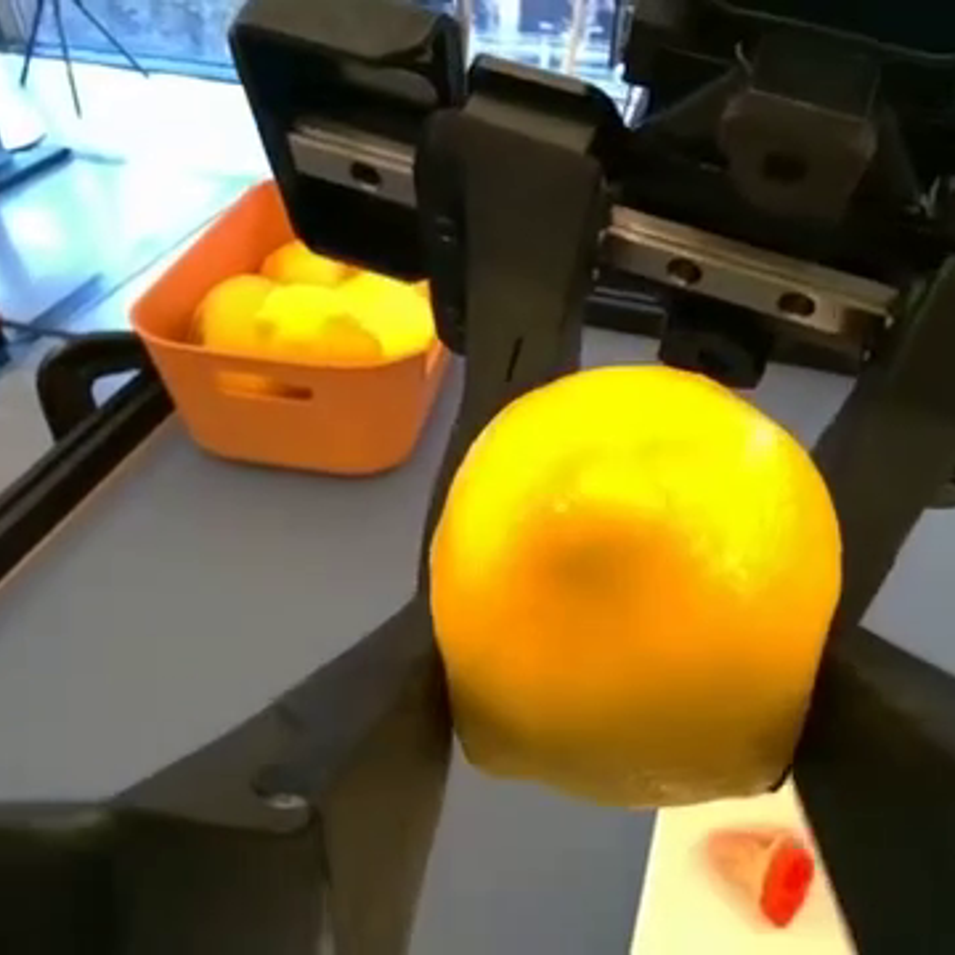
Query: What sign is the yellow fruit at <635, 592>'s horizontal offset from centre if leftward counts as positive, positive or negative?
Result: negative
Query: As a diptych made by cutting this image in two, which panel omits the yellow fruit at <635, 592>, right or left?
Result: left
